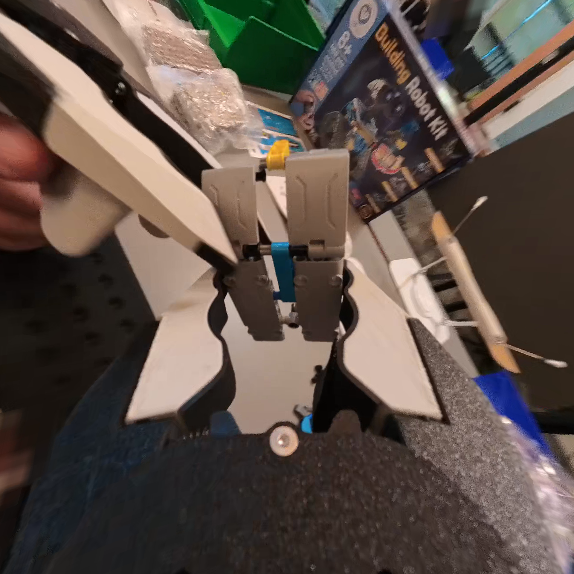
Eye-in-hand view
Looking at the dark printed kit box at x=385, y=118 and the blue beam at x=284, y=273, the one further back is the dark printed kit box.
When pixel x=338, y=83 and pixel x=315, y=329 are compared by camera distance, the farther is pixel x=338, y=83.
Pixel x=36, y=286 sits 17 cm from the camera.
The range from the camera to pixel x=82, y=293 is 19 cm.
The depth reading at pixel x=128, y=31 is 31 cm.
